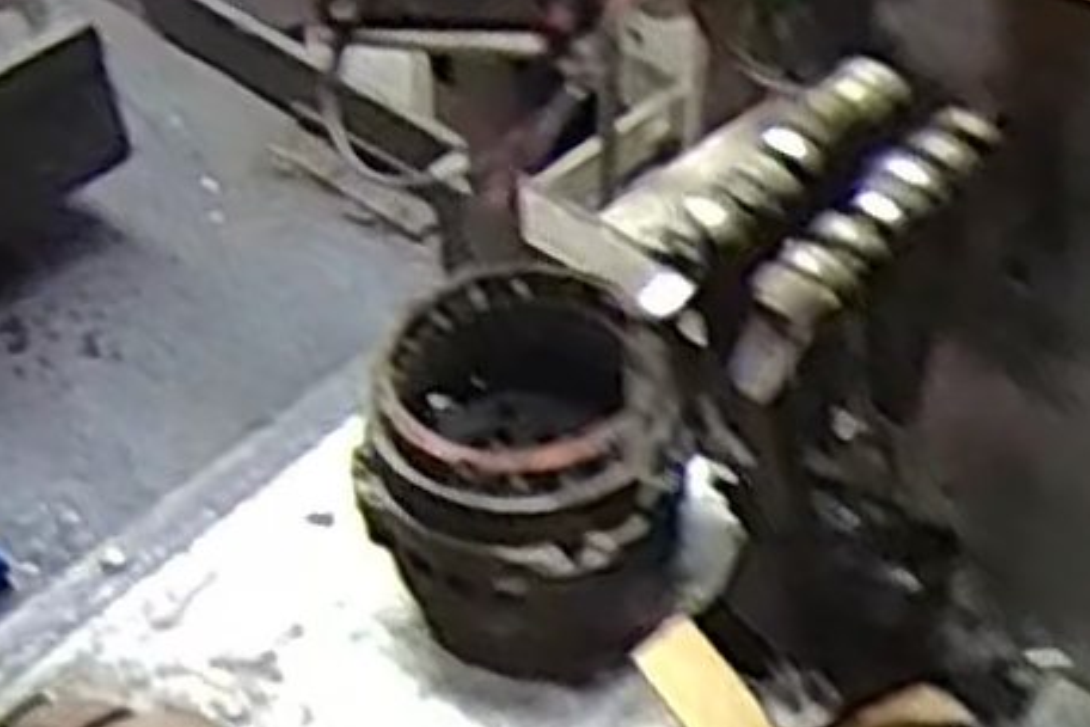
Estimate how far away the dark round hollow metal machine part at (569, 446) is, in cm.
79.4
